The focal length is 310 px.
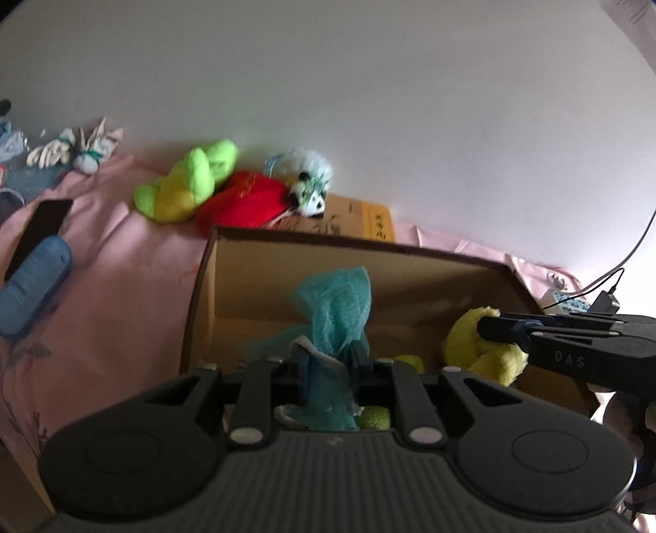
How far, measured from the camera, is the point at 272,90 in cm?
42.2

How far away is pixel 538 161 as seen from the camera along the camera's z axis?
47.2 centimetres

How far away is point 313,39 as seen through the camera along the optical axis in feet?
1.206

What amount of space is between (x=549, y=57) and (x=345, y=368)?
0.599 m

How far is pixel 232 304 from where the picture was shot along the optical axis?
28.0 cm

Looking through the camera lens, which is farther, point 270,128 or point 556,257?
point 556,257

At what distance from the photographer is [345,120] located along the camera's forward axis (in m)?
0.456

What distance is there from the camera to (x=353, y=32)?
0.359 metres

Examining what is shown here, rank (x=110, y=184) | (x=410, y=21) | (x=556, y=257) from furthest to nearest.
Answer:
(x=556, y=257), (x=110, y=184), (x=410, y=21)

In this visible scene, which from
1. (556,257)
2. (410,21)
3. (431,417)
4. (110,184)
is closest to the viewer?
(431,417)

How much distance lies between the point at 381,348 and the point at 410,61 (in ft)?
1.388

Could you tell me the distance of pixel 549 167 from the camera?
47.7 cm

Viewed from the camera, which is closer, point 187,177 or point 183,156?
point 187,177

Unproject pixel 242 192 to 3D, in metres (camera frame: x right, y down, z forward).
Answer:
(-0.132, -0.109, 0.394)

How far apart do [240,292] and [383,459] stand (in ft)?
0.790

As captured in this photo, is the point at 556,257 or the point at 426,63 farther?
the point at 556,257

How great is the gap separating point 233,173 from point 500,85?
481 mm

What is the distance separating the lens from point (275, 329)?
300 mm

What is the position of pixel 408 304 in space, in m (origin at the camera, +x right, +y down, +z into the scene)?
(0.077, 0.034, 0.330)

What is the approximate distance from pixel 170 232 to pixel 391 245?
0.298 meters

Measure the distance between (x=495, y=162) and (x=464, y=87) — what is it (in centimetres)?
15.3

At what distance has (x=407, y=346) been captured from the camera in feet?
1.087

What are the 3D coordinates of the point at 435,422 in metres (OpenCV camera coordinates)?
(0.023, 0.036, 0.064)
